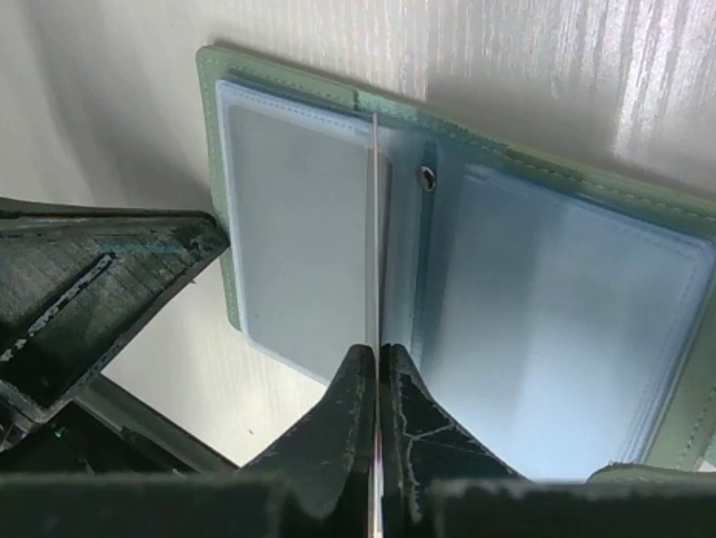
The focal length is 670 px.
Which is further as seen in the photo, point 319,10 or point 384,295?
point 384,295

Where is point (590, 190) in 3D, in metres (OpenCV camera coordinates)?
(0.049, -0.017, 0.139)

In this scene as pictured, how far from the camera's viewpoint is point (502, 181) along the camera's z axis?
0.149 m

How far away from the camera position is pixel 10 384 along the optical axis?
0.677 feet

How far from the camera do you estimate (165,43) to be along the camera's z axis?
212 mm

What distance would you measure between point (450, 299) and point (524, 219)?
0.034 meters

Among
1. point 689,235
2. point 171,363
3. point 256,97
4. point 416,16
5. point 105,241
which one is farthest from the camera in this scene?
point 171,363

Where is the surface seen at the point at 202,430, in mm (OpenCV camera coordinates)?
(-77, 81, 333)

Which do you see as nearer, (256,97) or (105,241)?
(256,97)

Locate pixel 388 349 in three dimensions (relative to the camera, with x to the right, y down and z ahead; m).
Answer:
(0.007, 0.017, 0.139)

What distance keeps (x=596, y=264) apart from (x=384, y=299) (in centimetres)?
6.4

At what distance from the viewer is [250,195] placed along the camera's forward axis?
0.664 ft

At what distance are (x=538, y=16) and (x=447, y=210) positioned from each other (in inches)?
1.93

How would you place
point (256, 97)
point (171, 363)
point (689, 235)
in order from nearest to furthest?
1. point (689, 235)
2. point (256, 97)
3. point (171, 363)

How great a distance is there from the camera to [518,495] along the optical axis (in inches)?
1.30

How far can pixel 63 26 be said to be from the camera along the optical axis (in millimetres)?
244

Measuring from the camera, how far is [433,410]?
0.102 meters

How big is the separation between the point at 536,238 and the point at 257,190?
8.8 centimetres

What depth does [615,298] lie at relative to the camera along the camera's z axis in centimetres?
14.4

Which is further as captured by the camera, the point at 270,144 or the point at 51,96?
the point at 51,96

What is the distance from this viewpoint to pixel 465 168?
155 millimetres

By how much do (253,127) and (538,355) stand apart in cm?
9.9

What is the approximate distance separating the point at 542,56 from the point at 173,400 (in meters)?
0.265
